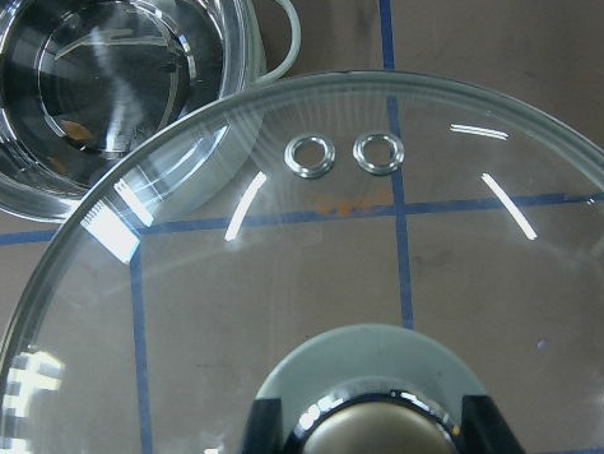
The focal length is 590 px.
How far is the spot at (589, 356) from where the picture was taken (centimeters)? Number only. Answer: 47.1
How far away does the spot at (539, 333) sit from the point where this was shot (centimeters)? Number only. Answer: 49.9
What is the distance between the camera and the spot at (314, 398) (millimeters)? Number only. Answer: 154
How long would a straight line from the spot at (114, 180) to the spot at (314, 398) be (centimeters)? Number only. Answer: 11.6
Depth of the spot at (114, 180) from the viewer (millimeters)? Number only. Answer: 221
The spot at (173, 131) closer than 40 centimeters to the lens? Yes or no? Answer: yes
